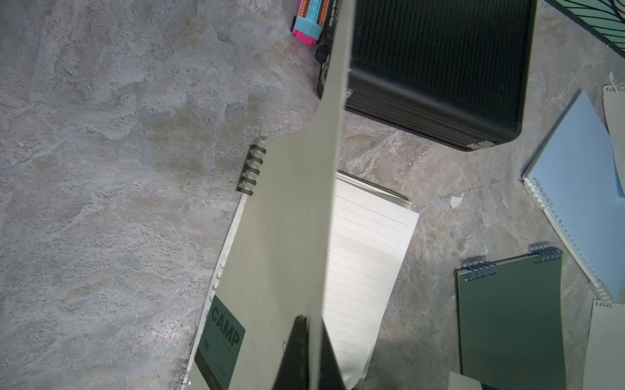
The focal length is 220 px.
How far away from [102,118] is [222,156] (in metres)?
0.10

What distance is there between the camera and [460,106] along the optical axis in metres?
0.20

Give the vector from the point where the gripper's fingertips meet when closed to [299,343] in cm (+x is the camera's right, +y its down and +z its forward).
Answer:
(-0.3, -0.4, -2.0)

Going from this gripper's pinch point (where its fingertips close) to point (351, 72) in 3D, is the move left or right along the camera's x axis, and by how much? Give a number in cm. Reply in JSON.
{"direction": "right", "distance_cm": 3.4}

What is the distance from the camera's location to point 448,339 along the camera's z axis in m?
0.27

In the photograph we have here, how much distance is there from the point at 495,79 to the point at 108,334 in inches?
16.20

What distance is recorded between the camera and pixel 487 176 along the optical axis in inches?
11.43

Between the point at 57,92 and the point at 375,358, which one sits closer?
the point at 57,92

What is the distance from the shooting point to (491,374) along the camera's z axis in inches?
11.29

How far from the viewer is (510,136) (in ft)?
0.71

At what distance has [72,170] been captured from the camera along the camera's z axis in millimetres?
179

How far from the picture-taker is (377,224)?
247 millimetres

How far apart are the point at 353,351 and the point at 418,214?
0.16 metres

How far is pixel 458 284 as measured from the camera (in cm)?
27.3

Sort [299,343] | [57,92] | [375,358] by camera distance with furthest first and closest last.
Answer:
1. [375,358]
2. [57,92]
3. [299,343]

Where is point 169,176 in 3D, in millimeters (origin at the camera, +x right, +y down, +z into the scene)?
(-125, -18, 196)

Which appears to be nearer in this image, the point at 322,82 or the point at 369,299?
the point at 322,82

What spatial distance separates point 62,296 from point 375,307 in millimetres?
286

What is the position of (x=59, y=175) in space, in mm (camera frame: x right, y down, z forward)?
(-203, -18, 177)

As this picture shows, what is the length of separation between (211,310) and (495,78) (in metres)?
0.34

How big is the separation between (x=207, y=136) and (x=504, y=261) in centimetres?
39.2

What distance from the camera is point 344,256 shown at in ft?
0.78

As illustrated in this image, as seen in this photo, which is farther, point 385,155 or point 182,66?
point 385,155

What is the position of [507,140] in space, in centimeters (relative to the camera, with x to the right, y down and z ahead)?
(20.2, -5.5, 22.2)

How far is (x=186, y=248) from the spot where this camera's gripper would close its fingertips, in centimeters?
15.2

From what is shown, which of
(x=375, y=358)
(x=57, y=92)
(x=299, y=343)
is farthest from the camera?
(x=375, y=358)

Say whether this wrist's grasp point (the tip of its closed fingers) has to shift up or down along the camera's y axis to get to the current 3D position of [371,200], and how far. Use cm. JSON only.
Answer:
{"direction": "up", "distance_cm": 4.8}
